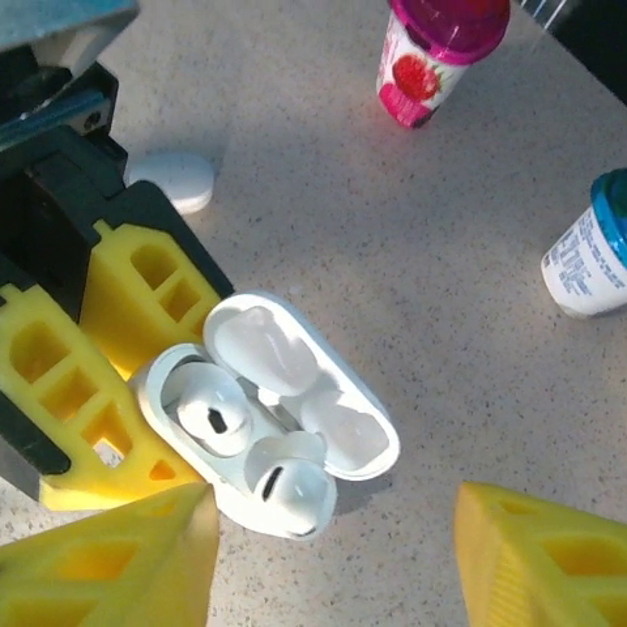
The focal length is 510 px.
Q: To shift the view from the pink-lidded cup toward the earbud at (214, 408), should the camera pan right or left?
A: Left.
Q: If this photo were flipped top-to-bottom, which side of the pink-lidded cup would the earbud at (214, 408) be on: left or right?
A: Left.
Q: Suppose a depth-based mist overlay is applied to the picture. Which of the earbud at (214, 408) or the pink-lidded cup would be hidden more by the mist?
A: The pink-lidded cup.
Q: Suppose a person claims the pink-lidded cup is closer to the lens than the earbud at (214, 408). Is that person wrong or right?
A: Wrong.
